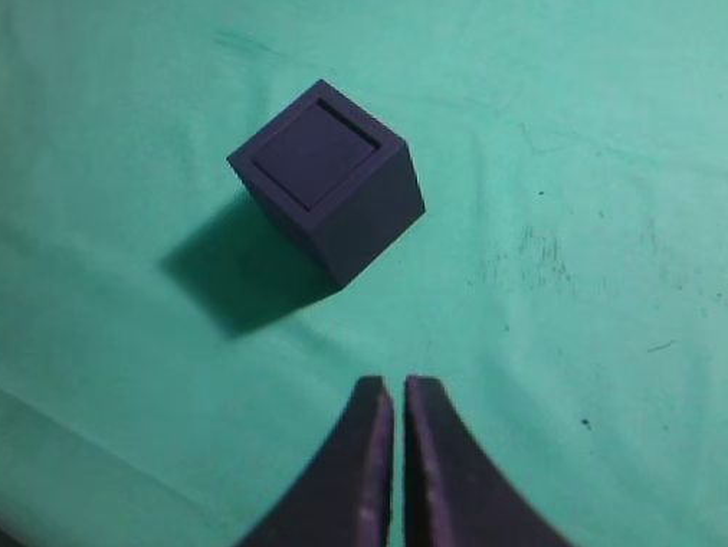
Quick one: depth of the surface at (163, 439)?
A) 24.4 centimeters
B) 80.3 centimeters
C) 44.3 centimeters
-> C) 44.3 centimeters
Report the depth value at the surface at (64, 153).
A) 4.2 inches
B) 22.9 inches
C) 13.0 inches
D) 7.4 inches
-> B) 22.9 inches
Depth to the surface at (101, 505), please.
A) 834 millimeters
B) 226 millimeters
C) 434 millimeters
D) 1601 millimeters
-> C) 434 millimeters
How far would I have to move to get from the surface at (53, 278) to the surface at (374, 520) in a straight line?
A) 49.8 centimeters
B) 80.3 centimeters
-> A) 49.8 centimeters
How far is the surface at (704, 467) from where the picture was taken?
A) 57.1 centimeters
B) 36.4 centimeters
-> B) 36.4 centimeters
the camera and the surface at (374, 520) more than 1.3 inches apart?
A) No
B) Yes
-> B) Yes
